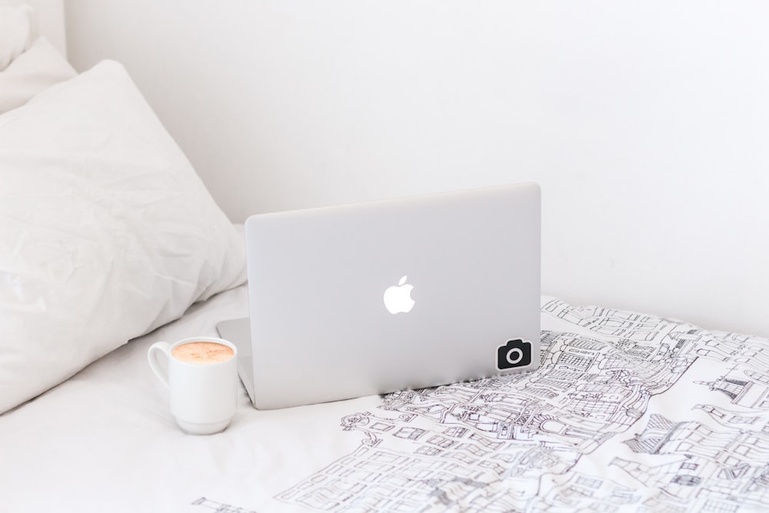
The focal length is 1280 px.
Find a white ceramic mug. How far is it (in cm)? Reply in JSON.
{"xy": [198, 387], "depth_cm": 138.8}
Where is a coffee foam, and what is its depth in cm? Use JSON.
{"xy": [202, 352], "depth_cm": 142.3}
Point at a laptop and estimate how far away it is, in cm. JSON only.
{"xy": [390, 296], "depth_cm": 148.1}
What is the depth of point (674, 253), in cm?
176.8
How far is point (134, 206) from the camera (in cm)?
160.8
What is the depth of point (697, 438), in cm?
137.3
